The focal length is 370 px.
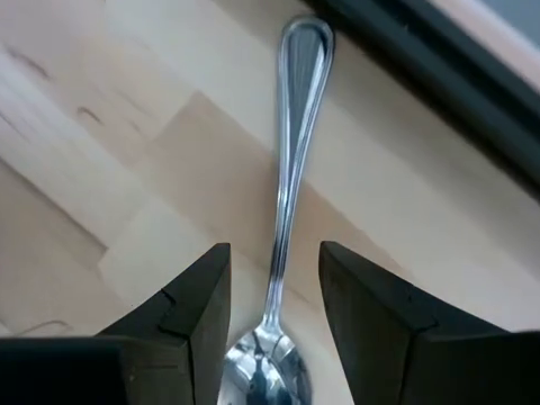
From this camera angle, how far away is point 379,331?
70 millimetres

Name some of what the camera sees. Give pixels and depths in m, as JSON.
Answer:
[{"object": "steel spoon", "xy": [286, 169], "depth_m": 0.145}]

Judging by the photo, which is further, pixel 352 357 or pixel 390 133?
pixel 390 133

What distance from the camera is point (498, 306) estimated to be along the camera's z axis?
5.77 inches

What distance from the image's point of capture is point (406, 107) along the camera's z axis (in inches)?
5.68

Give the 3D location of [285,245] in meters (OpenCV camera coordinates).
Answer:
(0.006, 0.017, 0.146)

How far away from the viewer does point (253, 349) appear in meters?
0.14

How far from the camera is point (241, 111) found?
0.478ft

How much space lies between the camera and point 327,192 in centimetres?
14.6

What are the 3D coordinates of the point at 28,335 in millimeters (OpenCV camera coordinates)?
(-104, 58, 150)

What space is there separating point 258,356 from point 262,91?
0.10 meters

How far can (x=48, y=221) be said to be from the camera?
14.9cm

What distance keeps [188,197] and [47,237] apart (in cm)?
6.4

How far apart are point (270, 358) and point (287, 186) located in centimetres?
6.7

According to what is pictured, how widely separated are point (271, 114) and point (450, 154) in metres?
0.07

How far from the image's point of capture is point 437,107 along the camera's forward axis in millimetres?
144

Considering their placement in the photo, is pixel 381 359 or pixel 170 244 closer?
pixel 381 359
